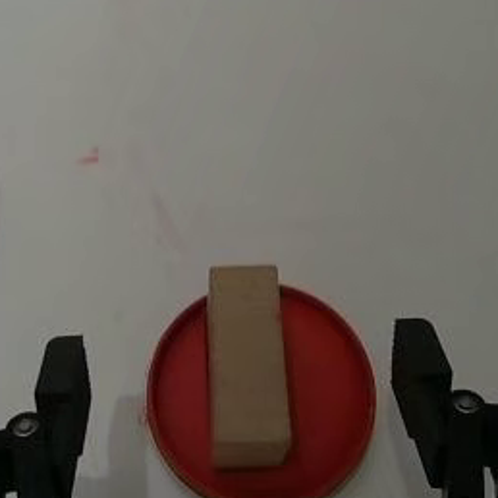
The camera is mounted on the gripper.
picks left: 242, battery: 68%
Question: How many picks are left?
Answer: There are 242 picks left.

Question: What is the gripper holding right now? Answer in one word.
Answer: Nothing

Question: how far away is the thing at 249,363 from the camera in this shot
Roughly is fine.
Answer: 206 millimetres

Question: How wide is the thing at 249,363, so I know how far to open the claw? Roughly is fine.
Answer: 21 millimetres

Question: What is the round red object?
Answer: A shallow dish or lid

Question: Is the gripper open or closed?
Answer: The gripper is open.

